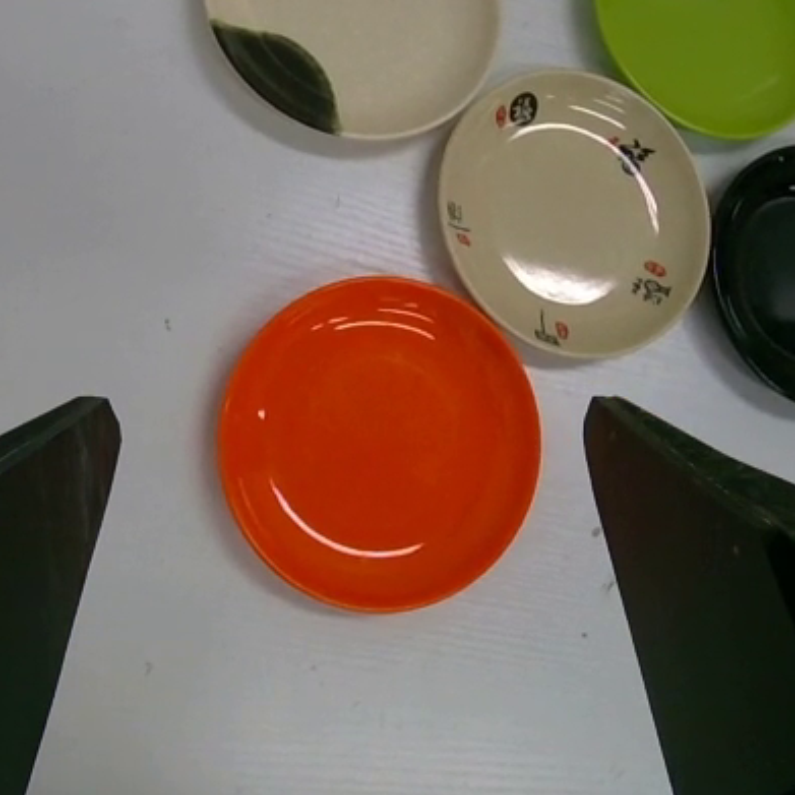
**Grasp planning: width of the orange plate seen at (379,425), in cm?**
around 14.9 cm

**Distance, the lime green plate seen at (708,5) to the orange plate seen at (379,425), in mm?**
around 311 mm

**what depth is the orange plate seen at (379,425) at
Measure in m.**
around 0.368 m

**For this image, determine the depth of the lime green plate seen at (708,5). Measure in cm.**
around 45.5 cm

